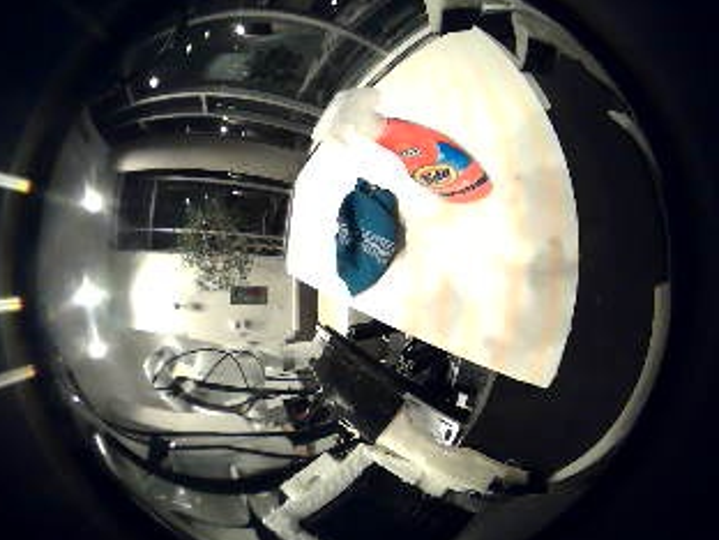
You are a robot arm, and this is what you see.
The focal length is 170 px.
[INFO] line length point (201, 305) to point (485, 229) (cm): 416.5
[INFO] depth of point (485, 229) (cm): 26.7
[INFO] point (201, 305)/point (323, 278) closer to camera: point (323, 278)
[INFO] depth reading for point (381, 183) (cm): 50.3
